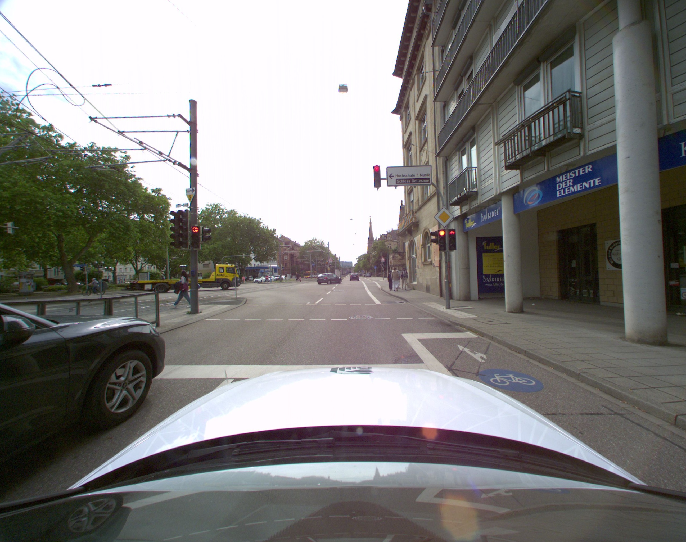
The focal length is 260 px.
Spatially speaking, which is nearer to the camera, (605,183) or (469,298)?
(605,183)

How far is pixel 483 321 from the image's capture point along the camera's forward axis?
22.8 ft

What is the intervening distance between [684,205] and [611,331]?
201 inches

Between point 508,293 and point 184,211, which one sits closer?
point 508,293

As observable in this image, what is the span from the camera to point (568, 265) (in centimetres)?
1095

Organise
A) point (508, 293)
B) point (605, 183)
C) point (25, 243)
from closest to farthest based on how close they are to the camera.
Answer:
point (605, 183) < point (508, 293) < point (25, 243)

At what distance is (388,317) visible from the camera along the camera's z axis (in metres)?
8.40

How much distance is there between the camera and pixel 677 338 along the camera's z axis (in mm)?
4776

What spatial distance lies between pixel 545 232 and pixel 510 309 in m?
5.74

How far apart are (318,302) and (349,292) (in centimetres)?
722

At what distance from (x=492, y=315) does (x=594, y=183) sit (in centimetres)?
412

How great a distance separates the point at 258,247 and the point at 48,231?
43.6 metres

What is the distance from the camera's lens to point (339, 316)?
28.6ft

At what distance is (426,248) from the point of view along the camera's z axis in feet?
54.7

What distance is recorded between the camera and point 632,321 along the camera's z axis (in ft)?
15.5

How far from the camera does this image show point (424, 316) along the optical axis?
8.38m

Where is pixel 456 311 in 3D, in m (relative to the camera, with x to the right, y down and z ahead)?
(3.93, 1.49, 9.28)

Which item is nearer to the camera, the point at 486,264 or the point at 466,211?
the point at 466,211

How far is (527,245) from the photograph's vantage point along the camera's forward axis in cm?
1213

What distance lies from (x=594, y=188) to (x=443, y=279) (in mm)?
7680

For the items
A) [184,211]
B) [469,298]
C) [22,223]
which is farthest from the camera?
[22,223]

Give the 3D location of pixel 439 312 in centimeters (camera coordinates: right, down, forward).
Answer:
(327, 151, 915)

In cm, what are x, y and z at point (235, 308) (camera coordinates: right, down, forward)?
(-487, 166, 1109)
